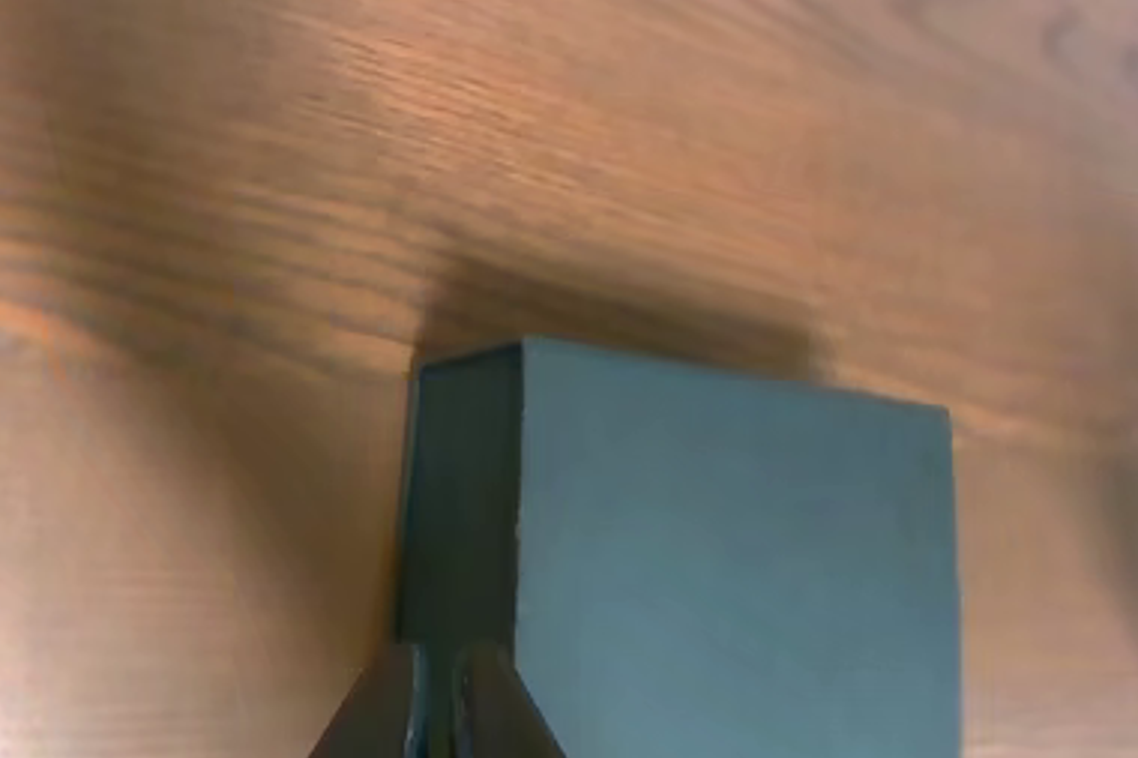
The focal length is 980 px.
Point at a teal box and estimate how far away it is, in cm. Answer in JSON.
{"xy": [681, 528], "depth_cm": 32.0}
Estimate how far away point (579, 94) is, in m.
0.43
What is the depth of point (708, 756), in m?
0.31
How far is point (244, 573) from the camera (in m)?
0.34
